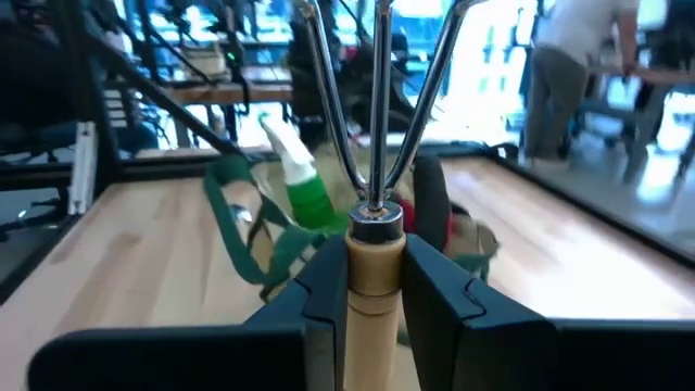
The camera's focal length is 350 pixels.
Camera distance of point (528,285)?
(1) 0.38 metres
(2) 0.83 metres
(1) 0.38 metres
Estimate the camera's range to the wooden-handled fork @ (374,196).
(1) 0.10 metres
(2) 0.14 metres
(1) 0.10 metres
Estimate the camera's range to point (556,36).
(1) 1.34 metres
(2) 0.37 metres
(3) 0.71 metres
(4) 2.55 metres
(4) 2.55 metres
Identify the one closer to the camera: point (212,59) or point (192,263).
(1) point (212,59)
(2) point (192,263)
(2) point (192,263)
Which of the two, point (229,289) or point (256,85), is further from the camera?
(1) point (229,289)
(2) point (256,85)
(2) point (256,85)
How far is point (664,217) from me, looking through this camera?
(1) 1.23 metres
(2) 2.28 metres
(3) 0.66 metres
(2) 2.28 metres
